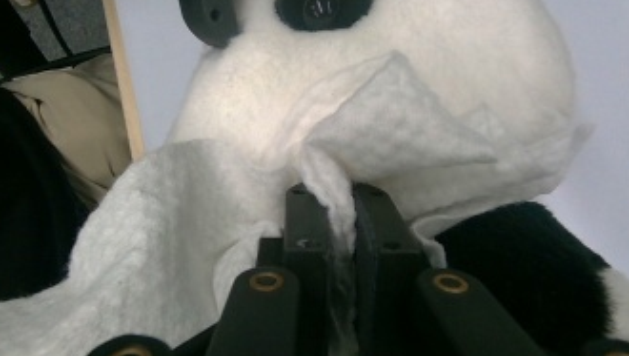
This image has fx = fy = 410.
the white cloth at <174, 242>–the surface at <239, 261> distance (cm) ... 1.7
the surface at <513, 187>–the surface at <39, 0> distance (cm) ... 123.1
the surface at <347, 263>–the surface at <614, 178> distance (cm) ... 18.0
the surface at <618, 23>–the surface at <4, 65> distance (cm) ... 58.6
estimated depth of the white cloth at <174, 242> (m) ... 0.096
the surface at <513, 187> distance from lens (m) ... 0.109
